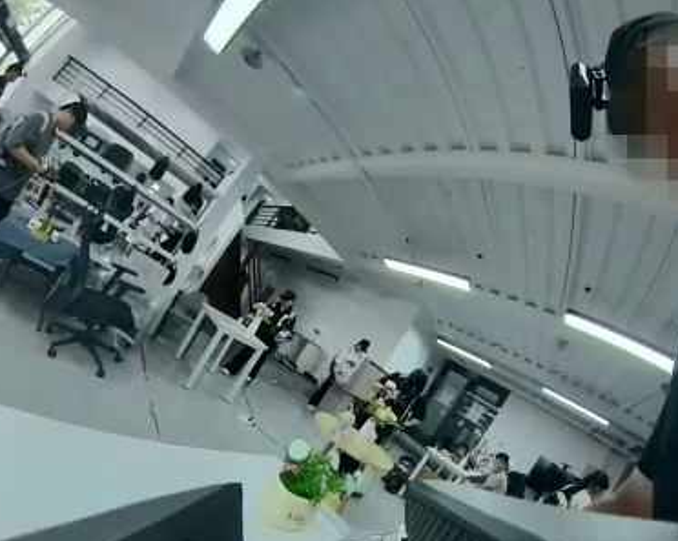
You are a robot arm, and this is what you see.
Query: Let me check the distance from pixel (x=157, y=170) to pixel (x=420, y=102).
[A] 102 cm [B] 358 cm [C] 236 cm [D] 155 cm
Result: C
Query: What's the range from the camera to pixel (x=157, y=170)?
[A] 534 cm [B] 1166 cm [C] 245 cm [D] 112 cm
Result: C
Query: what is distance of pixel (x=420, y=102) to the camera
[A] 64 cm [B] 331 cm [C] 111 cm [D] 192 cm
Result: D
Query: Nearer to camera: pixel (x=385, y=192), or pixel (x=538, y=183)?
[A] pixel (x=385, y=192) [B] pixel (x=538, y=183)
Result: B
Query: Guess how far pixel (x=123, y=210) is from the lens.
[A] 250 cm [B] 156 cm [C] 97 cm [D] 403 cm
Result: A
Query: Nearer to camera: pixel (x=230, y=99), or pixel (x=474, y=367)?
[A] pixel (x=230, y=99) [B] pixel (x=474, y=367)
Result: A
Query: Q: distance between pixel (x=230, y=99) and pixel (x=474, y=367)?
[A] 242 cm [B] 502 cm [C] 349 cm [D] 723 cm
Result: B
